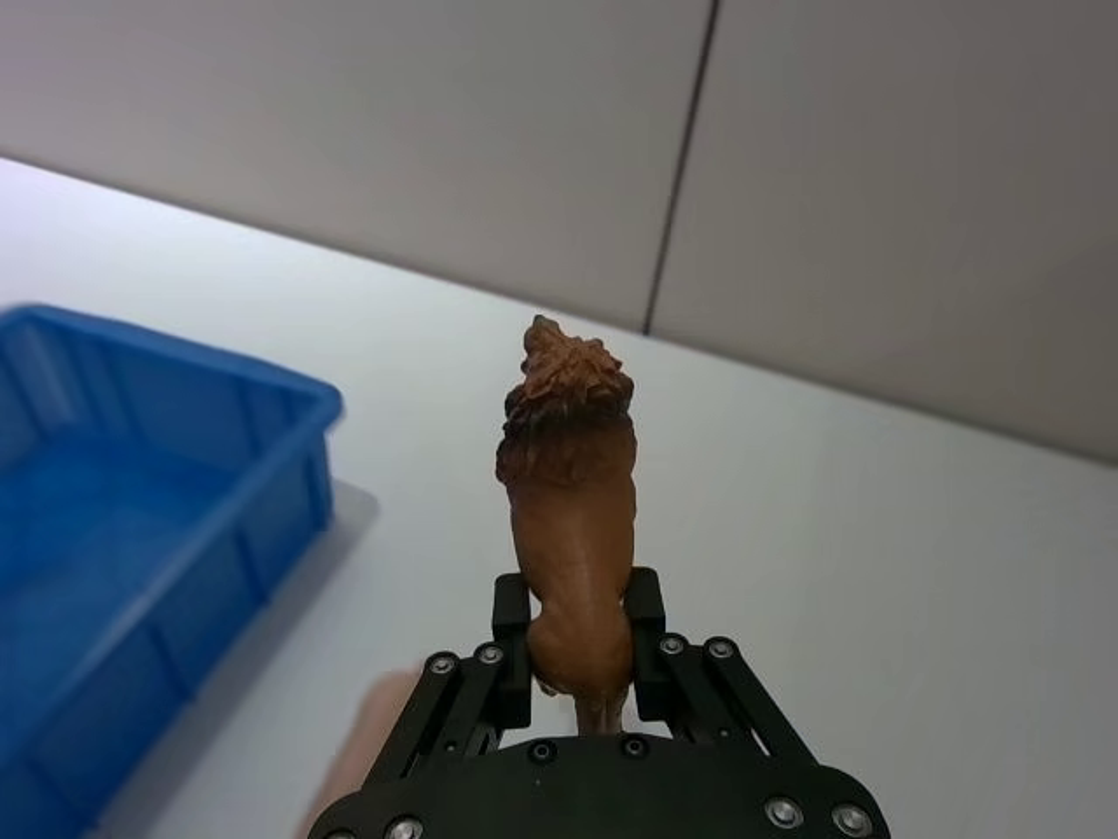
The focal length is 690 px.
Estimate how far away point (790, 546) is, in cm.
35.3
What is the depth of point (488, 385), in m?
0.437
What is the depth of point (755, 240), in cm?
44.2
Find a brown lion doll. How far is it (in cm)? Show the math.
Pixel: (566, 490)
Edge pixels: (510, 523), (633, 526)
Size in the image = √((633 − 510)² + (526 − 523)²) = 123 px
Real size ≈ 3.0 cm
Depth = focal length × real size / size in the image = 690 × 3.0 / 123 = 16.8 cm
